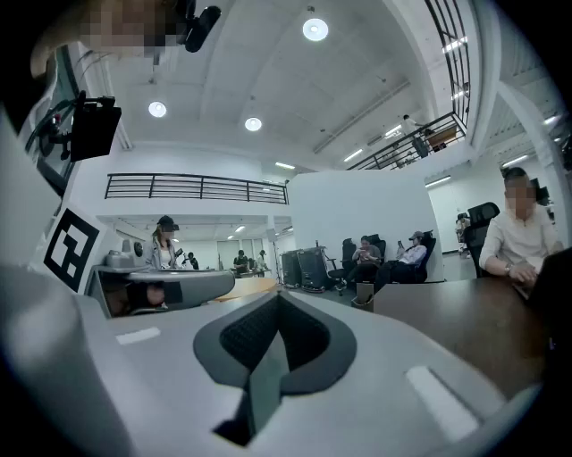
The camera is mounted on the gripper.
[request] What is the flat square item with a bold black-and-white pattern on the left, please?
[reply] A printed visual marker
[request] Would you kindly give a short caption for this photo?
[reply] Fisheye view of a busy, white-walled workspace
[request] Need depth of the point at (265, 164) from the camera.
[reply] Approx. 6.25 meters.
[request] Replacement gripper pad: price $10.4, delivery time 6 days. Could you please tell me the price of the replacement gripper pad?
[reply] The replacement gripper pad is priced at $10.4.
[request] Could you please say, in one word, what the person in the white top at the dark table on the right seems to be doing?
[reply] Working
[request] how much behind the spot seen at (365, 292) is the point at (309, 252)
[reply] Approx. 2.85 meters.
